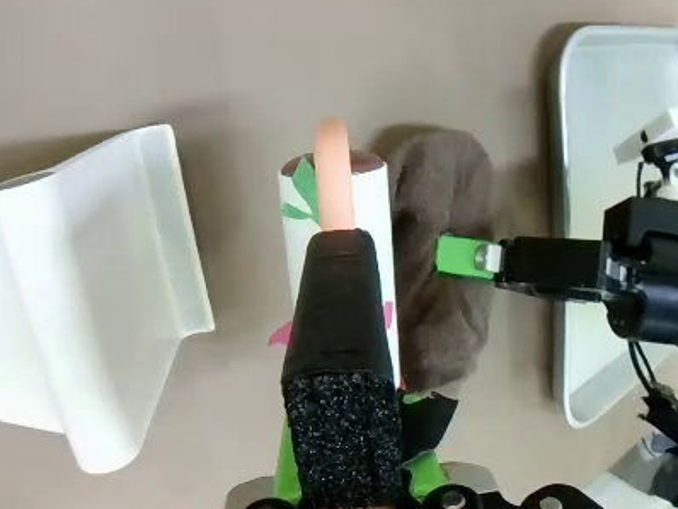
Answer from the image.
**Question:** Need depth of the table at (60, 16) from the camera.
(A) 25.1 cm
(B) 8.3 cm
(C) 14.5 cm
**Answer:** (A) 25.1 cm

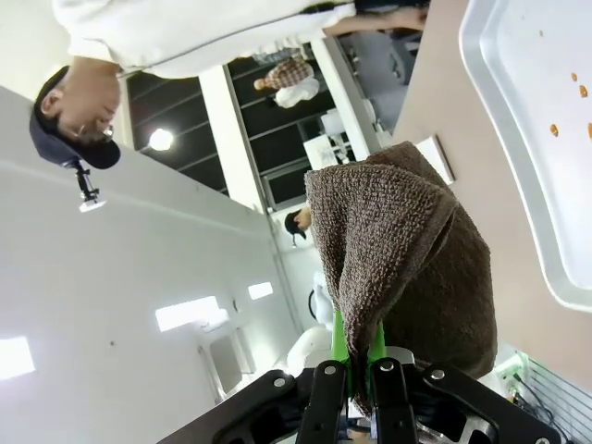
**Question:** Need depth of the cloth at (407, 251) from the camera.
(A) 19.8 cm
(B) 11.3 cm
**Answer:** (B) 11.3 cm

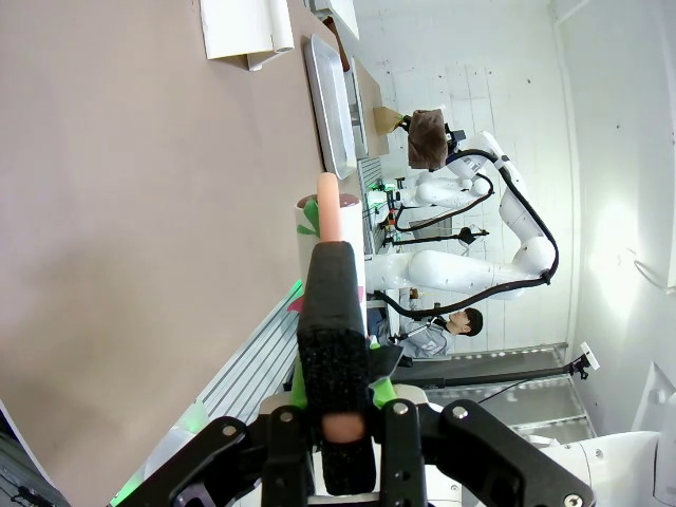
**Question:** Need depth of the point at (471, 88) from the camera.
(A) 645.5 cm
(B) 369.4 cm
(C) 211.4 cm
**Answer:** (B) 369.4 cm

